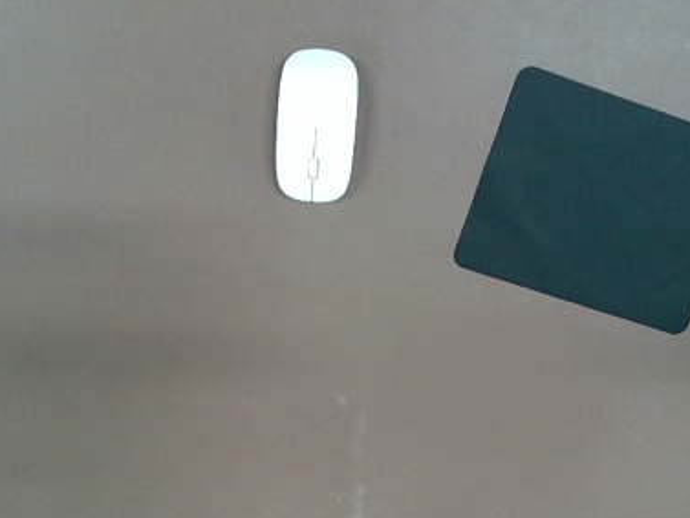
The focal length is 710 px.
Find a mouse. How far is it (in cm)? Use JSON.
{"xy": [313, 125], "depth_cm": 52.3}
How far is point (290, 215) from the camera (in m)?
0.557
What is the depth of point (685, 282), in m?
0.575
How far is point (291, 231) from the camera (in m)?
0.560
